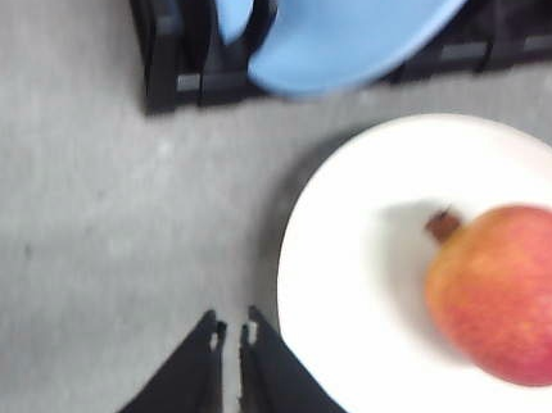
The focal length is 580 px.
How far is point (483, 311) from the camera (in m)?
0.24
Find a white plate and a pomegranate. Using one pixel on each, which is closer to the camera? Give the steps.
White plate: pixel (358, 304), depth ≈ 29.4 cm
Pomegranate: pixel (525, 294), depth ≈ 23.4 cm
Compare the depths: 23.4 < 29.4
Closer: pomegranate
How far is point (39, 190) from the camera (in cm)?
28.8
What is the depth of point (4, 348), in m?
0.26
